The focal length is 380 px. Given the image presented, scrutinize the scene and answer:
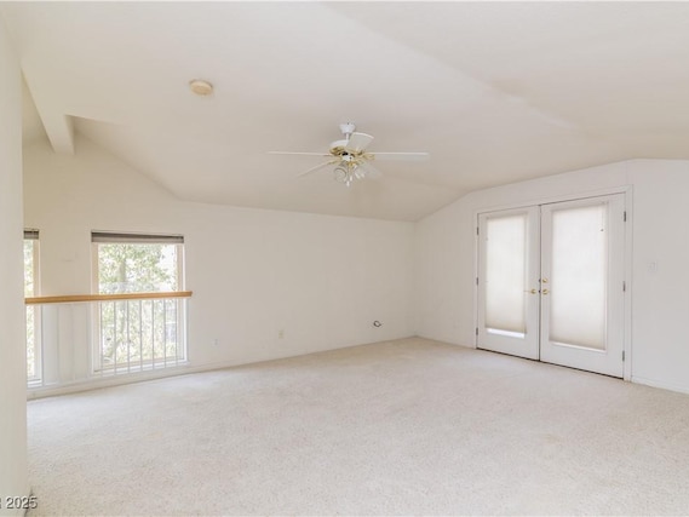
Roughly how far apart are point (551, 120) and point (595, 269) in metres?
2.20

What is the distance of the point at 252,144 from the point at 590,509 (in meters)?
3.55

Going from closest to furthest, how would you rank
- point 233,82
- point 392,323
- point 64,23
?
point 64,23
point 233,82
point 392,323

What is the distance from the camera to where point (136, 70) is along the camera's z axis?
225cm

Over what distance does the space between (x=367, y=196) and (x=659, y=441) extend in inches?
153

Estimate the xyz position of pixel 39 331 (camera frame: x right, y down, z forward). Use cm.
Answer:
(-292, 70, 374)

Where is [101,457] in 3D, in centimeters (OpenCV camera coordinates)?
(-158, 129, 253)

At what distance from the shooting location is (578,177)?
436cm

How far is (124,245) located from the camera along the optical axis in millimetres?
4209

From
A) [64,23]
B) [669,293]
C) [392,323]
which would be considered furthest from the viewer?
[392,323]

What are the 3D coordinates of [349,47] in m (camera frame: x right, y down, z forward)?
(0.03, -1.08, 1.96)

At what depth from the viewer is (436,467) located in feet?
7.63

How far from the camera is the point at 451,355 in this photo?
5.13m

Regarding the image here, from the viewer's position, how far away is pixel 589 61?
192cm

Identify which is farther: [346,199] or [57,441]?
[346,199]

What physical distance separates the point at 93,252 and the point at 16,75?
240 centimetres

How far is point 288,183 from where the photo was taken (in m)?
4.53

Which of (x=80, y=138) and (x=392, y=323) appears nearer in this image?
(x=80, y=138)

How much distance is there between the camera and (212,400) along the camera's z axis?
3526mm

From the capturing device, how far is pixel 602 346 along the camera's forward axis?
4170mm

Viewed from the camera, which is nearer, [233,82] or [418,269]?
[233,82]

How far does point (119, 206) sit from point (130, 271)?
28.1 inches

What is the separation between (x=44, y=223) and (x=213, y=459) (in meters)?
2.90
